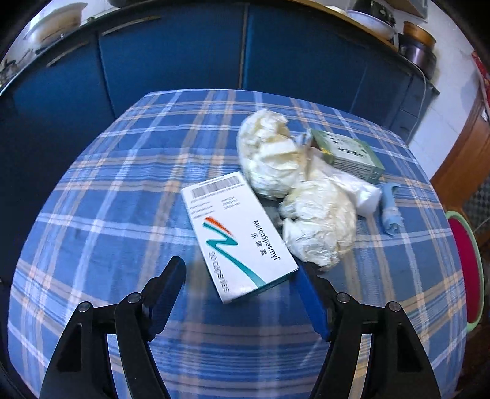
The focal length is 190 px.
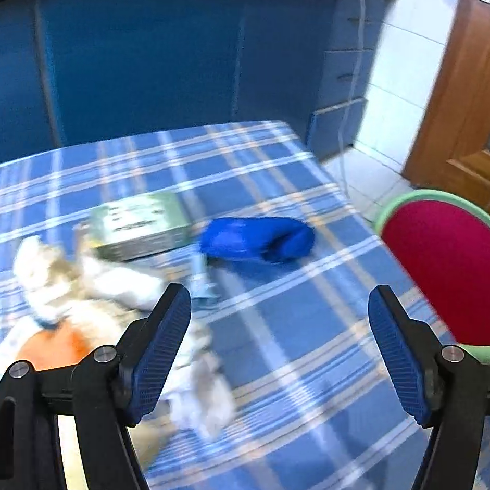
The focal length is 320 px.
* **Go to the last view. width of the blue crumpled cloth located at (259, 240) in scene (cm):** 3.5
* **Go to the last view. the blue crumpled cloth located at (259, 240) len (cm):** 9.5
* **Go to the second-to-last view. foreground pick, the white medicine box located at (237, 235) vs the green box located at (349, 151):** white medicine box
